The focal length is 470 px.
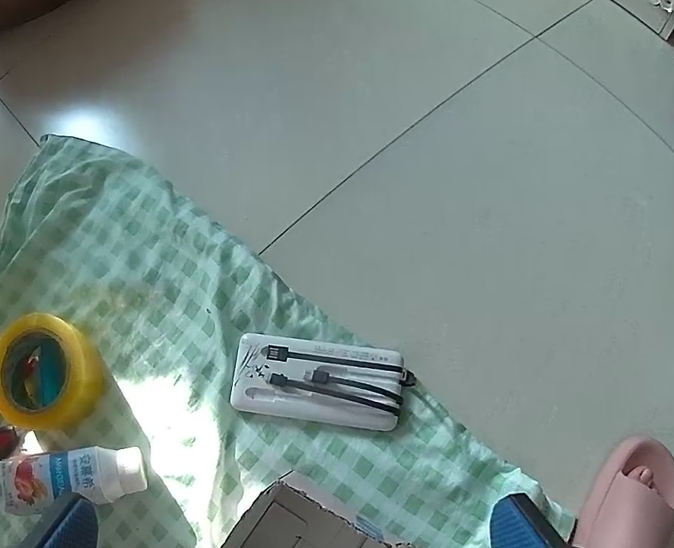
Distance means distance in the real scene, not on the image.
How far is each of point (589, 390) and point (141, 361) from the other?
426 mm

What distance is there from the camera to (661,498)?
0.991 feet

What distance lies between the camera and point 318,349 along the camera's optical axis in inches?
15.37

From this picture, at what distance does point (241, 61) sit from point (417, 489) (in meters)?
0.521

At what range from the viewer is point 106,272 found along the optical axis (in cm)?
42.8

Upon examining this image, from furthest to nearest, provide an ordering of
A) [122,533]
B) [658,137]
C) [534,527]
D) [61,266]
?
[658,137], [61,266], [122,533], [534,527]

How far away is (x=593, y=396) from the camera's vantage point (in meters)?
0.390

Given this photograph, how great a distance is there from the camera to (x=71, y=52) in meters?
0.589

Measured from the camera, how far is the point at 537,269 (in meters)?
0.436

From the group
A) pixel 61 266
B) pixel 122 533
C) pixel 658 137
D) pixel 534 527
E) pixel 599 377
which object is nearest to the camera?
pixel 534 527

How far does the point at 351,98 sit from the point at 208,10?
0.284 metres

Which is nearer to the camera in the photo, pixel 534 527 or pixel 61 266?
pixel 534 527

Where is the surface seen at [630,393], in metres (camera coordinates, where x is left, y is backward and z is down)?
(-0.294, -0.389, 0.101)

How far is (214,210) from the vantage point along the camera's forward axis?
18.29 inches

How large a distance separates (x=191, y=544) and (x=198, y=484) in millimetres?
57

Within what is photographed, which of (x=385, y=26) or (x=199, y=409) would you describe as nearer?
(x=199, y=409)

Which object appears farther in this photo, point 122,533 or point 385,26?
point 385,26

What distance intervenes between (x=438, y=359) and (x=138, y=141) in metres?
0.408

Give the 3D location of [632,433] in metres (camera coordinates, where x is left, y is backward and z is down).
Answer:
(-0.295, -0.375, 0.138)

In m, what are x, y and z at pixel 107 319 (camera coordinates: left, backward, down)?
(0.223, -0.419, 0.038)

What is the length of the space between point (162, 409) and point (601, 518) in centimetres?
40.4

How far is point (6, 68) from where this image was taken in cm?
59.8

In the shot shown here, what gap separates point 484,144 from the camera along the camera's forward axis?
489 mm
